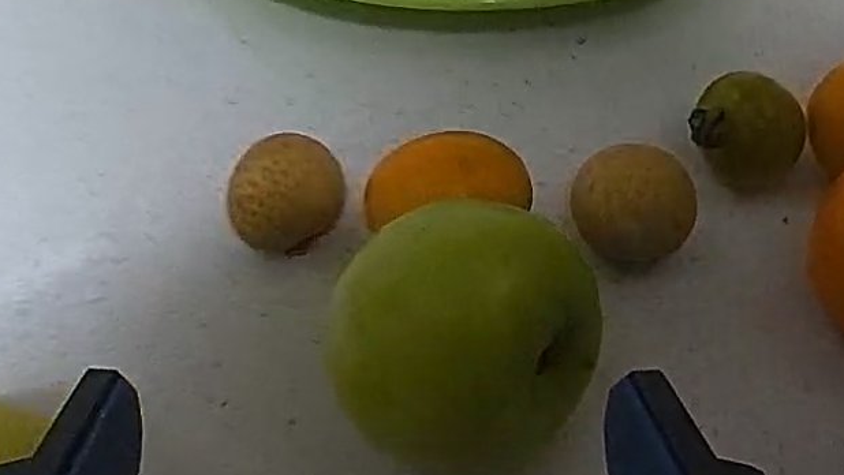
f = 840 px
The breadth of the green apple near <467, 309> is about 1.9in.
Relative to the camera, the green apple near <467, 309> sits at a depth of 5.1in.
